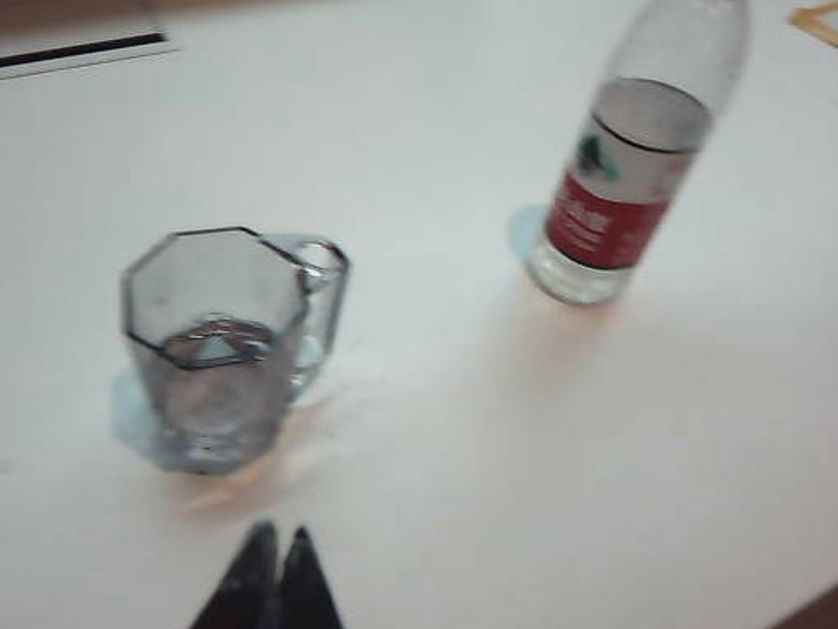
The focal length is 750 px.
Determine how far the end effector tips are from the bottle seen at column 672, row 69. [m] 0.336 m.
